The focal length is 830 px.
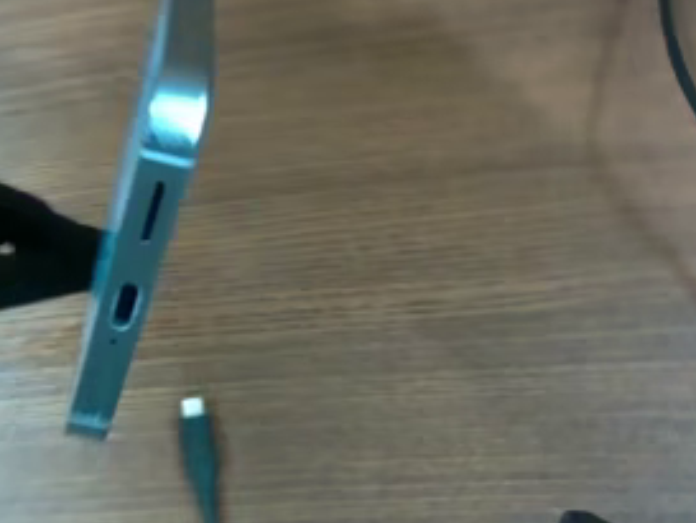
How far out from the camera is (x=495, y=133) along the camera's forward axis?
0.326 meters

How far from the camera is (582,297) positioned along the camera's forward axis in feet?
1.041

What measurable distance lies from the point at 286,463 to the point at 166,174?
0.209 metres

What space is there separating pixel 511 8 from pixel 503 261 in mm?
98

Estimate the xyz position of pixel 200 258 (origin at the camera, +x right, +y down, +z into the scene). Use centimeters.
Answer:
(-5.7, -0.1, 31.3)

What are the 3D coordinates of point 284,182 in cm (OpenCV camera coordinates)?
(-2.5, -3.0, 32.0)

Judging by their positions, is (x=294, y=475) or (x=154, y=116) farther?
(x=294, y=475)

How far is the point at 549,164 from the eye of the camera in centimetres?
32.5

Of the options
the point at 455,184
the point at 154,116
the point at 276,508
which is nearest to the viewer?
the point at 154,116

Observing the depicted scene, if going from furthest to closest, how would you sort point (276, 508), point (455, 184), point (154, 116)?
point (455, 184), point (276, 508), point (154, 116)

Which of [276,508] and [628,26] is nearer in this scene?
[276,508]

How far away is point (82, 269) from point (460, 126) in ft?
0.619

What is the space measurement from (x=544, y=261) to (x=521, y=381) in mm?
44

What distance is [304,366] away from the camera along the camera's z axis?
309 mm

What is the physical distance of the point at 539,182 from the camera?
0.324 metres

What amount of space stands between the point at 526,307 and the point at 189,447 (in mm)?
132

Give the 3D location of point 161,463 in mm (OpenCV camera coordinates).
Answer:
(-69, 75, 300)

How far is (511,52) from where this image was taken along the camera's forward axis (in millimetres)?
332

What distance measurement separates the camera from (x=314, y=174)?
321 mm

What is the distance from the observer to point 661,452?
31.0 centimetres

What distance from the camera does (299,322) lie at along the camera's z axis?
311 mm

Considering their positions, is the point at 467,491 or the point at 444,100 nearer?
the point at 467,491

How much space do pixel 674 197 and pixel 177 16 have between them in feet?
0.802
